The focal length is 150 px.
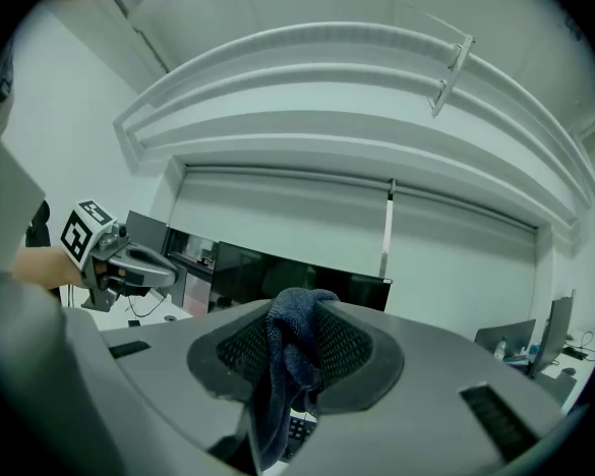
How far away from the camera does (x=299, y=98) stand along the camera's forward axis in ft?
2.270

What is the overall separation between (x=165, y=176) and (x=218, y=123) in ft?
2.257

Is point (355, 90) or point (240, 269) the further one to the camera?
point (355, 90)

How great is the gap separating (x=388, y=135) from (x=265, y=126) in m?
0.783

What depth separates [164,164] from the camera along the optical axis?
1063 mm

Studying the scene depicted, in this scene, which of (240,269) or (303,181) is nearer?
(240,269)

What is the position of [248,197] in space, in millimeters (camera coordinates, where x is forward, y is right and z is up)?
(1067, -356, 290)

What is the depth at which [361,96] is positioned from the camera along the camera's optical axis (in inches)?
25.17

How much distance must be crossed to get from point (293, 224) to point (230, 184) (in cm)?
62.4

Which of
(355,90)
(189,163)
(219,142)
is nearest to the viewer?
(355,90)

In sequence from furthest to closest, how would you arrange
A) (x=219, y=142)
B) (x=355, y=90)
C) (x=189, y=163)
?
1. (x=189, y=163)
2. (x=219, y=142)
3. (x=355, y=90)

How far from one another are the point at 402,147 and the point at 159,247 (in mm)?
1498

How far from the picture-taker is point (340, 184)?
953 millimetres

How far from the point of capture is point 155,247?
68.7 cm

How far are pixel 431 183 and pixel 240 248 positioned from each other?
1120mm

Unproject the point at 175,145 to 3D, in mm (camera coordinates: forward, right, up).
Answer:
(1077, -1158, 847)

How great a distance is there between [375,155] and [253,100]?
33.37 inches

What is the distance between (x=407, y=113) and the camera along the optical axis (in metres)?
0.583

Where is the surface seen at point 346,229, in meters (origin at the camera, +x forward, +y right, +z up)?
(0.907, 0.296, 0.051)

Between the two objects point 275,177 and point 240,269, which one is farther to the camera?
point 275,177

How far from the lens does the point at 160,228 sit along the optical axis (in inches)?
27.59

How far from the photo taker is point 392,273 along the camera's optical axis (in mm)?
818

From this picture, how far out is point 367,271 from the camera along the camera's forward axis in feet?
2.786
